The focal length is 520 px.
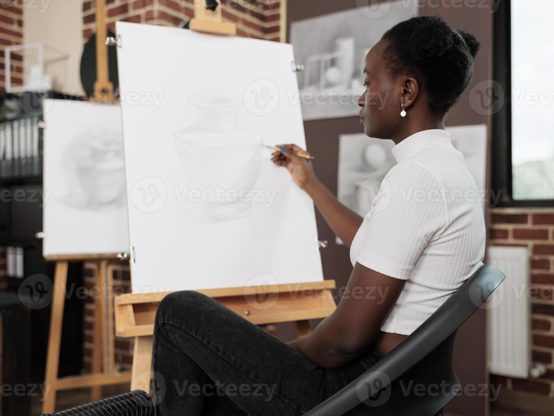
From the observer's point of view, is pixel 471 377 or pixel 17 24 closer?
pixel 471 377

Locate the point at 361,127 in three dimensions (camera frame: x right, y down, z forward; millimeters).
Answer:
(361, -340, 2222)

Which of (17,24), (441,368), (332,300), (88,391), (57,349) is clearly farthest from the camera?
(17,24)

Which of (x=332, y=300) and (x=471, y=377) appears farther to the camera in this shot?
(x=471, y=377)

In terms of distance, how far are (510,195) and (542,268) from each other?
371mm

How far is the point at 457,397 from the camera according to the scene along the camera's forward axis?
6.99 feet

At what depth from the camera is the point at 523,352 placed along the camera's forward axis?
2.30 meters

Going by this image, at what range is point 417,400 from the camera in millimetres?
990

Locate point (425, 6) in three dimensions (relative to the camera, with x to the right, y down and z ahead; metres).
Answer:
(0.59, -0.80, 2.07)

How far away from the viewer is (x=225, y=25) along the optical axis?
5.30ft

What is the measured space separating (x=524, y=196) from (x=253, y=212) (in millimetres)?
1567

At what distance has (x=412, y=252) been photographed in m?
0.92

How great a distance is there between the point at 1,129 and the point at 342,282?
196 centimetres

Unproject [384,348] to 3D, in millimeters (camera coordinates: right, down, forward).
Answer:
(212, 276, 1025)

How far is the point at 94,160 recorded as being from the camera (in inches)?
85.2

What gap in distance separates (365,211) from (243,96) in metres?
0.87

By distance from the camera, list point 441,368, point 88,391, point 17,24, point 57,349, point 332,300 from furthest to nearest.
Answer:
point 17,24, point 88,391, point 57,349, point 332,300, point 441,368

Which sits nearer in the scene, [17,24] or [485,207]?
[485,207]

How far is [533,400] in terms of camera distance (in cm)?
232

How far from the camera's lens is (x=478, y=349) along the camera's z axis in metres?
2.08

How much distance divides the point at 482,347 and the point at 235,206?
1.22m

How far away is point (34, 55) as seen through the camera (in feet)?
10.9

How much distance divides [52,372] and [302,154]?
4.23 ft
